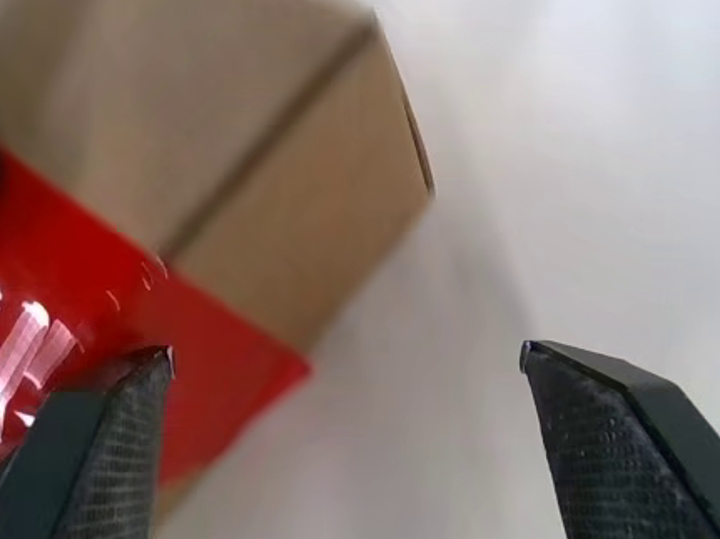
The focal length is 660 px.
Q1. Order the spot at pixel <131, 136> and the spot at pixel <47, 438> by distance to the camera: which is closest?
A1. The spot at pixel <47, 438> is closest.

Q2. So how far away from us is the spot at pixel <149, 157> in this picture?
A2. It's about 4.3 inches away.

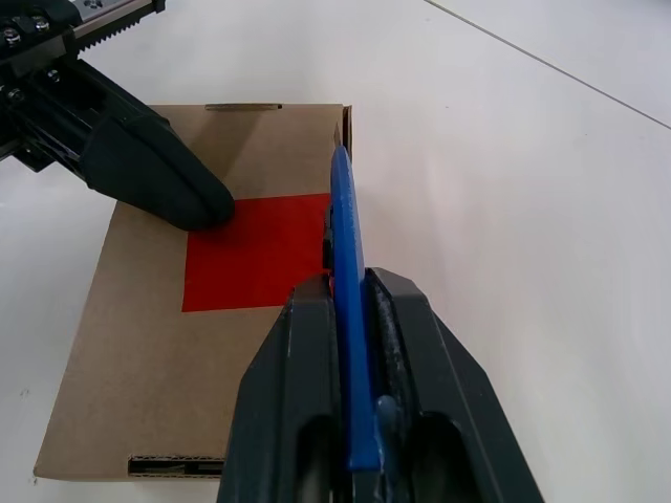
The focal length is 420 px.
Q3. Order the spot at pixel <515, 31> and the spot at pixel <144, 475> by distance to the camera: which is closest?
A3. The spot at pixel <144, 475> is closest.

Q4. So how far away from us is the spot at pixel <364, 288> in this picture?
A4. It's about 3.3 inches away.

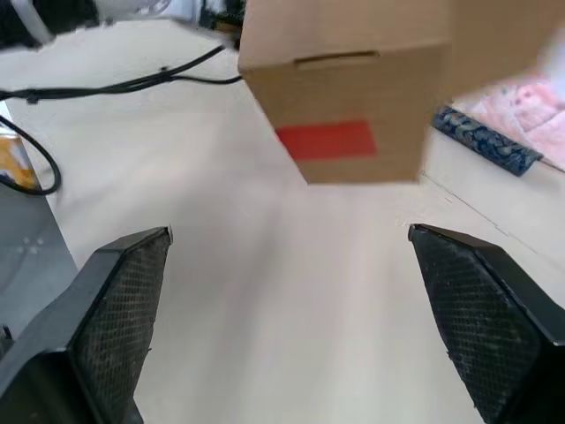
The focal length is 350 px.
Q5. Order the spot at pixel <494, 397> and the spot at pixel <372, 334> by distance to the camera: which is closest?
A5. The spot at pixel <494, 397> is closest.

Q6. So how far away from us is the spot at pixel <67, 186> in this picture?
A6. It's about 13.0 inches away.

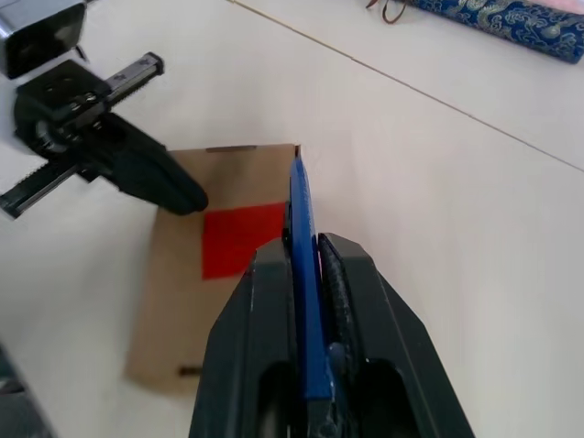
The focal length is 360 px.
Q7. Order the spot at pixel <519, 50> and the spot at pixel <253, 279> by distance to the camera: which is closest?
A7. The spot at pixel <253, 279> is closest.

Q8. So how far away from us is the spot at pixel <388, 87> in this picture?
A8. It's about 14.0 inches away.

